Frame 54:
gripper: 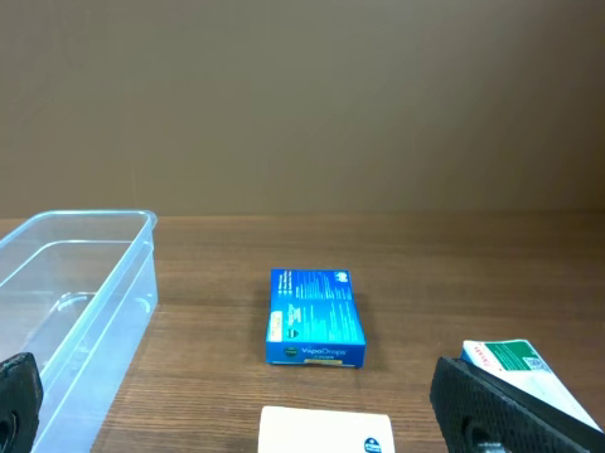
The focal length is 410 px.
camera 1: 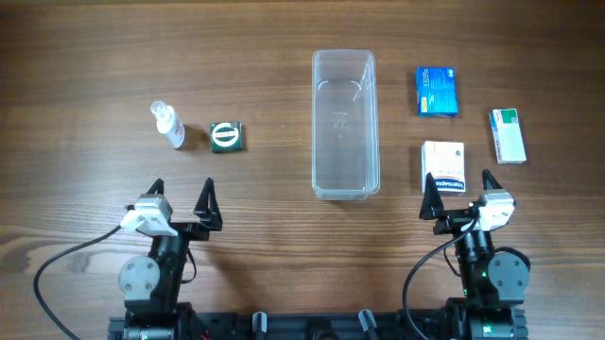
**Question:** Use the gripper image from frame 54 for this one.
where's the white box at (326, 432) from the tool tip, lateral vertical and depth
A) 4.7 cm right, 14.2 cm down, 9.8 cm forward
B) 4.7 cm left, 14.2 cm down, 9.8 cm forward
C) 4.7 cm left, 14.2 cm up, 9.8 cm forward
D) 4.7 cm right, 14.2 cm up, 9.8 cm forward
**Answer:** A) 4.7 cm right, 14.2 cm down, 9.8 cm forward

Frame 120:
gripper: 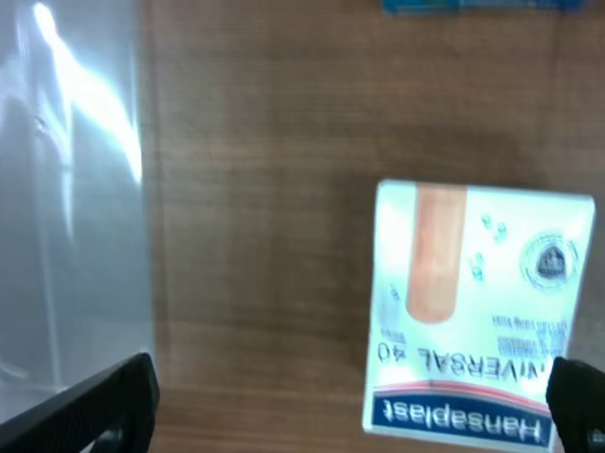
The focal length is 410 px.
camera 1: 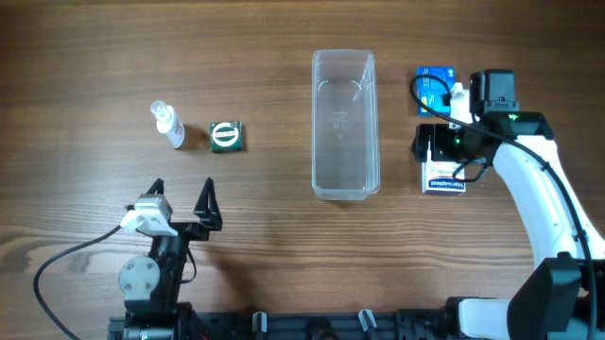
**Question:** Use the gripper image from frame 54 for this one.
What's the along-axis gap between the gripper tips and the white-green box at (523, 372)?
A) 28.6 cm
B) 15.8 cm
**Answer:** B) 15.8 cm

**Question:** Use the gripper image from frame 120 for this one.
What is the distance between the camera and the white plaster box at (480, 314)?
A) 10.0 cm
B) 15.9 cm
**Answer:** B) 15.9 cm

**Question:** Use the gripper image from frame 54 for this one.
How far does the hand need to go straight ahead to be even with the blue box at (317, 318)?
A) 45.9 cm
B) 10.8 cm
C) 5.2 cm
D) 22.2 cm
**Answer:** D) 22.2 cm

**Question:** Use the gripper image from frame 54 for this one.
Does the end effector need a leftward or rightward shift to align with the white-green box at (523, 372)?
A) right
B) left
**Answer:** A) right

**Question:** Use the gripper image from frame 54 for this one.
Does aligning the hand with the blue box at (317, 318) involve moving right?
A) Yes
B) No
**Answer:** A) Yes

